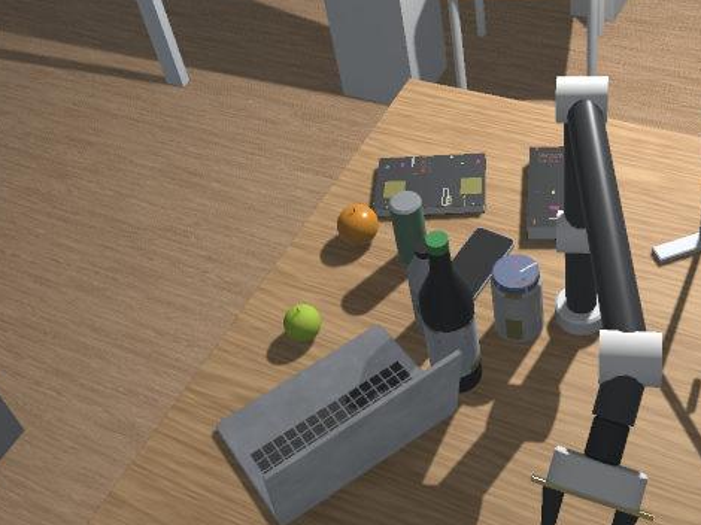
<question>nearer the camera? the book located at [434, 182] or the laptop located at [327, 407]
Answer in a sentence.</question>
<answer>The laptop is closer.</answer>
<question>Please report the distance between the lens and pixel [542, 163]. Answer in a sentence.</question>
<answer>Its depth is about 1.76 meters.</answer>
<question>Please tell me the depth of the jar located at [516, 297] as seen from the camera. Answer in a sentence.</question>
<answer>It's 1.47 meters away.</answer>
